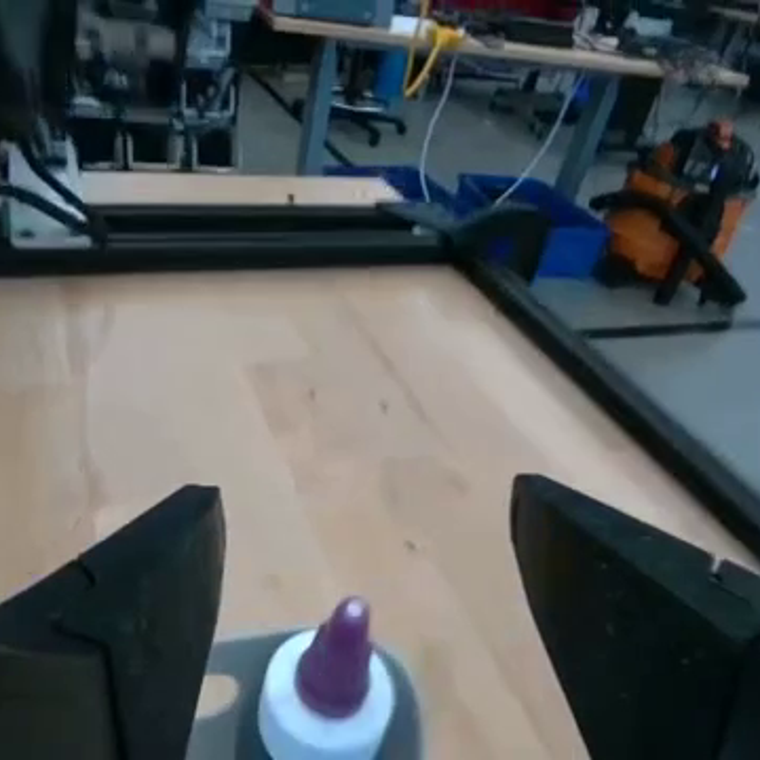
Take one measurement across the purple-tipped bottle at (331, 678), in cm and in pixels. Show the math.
Actual size ≈ 2.7 cm
Opposite edges: (264, 678), (389, 678)
Apparent size = 389 − 264 = 125 px
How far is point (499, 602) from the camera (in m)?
0.29
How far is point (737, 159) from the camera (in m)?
2.29
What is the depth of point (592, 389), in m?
0.43
